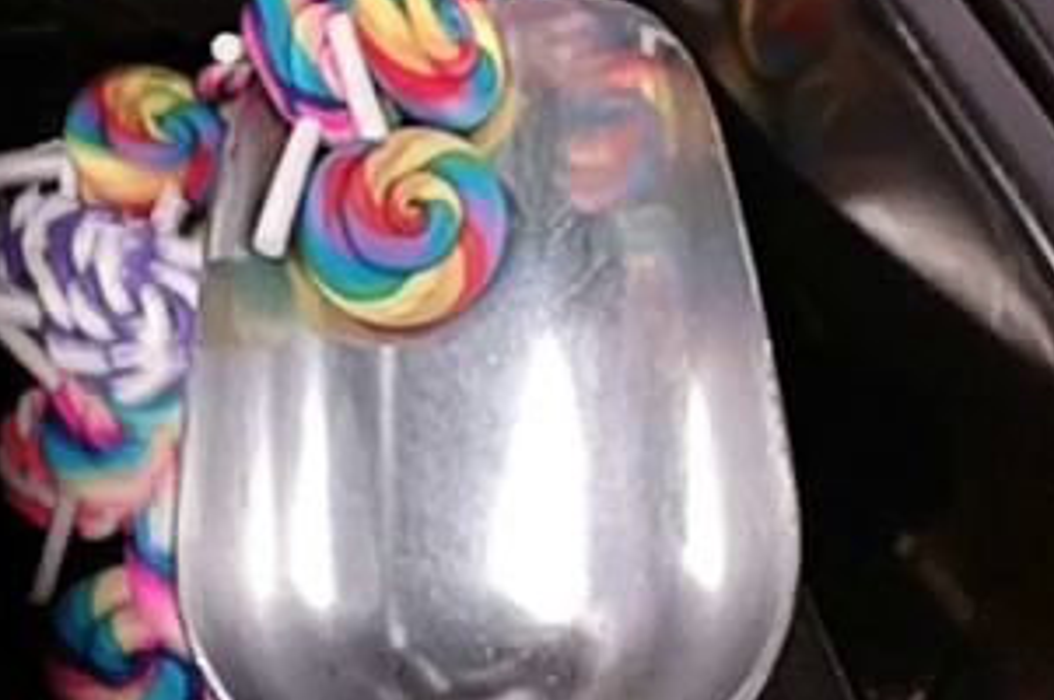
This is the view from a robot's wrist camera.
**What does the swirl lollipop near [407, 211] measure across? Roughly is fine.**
approximately 2 cm

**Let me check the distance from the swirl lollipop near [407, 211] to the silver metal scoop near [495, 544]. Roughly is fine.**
approximately 4 cm

